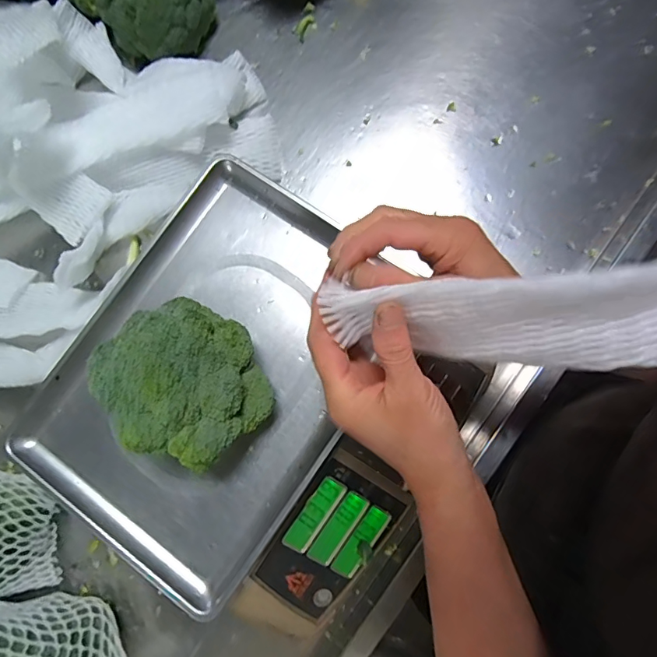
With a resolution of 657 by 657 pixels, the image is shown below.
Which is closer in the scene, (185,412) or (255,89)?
(185,412)

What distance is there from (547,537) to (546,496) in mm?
33

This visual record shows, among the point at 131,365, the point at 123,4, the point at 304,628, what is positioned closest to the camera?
the point at 131,365

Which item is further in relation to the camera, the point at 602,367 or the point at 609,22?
the point at 609,22

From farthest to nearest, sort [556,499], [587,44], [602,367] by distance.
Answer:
[587,44]
[556,499]
[602,367]

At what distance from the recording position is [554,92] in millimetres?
552

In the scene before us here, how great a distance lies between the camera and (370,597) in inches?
18.94

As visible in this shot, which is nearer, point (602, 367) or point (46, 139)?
point (602, 367)

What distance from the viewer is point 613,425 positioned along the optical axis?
1.147ft

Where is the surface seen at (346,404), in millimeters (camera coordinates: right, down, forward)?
(10, 45, 277)

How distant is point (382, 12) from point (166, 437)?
56.9 cm

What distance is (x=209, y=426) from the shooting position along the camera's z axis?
1.071ft

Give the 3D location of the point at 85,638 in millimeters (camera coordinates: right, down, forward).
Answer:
(-231, 294, 434)

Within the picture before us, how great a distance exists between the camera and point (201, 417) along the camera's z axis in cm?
32.3

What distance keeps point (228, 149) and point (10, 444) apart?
15.19 inches

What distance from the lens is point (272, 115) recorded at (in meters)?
0.57

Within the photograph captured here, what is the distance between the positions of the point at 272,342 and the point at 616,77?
51.5 centimetres

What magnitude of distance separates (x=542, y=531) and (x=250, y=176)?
15.04 inches

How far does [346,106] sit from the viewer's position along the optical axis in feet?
1.85

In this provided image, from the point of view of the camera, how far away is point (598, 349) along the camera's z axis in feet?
0.79

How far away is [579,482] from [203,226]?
380 mm

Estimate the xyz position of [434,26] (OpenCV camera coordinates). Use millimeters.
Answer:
(128, -365, 566)

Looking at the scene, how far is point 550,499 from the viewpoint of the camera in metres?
0.36
